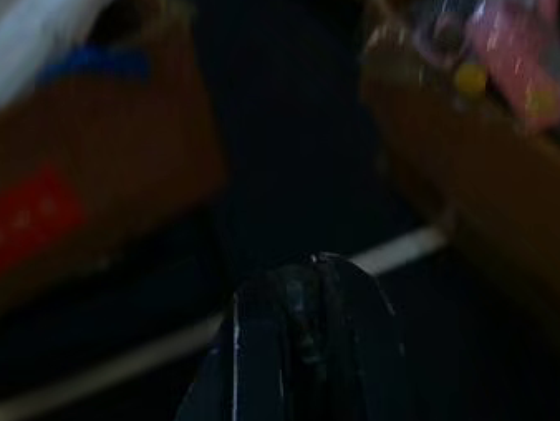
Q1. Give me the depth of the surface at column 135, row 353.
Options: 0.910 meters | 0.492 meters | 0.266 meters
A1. 0.910 meters

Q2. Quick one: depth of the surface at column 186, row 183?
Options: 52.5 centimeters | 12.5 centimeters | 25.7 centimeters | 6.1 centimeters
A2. 52.5 centimeters

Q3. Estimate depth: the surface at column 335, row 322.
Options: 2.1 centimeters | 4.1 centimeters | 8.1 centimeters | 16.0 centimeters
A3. 8.1 centimeters

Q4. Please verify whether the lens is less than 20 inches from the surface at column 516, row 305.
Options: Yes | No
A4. No

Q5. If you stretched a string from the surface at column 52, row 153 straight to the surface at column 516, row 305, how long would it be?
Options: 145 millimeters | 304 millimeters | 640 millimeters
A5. 640 millimeters

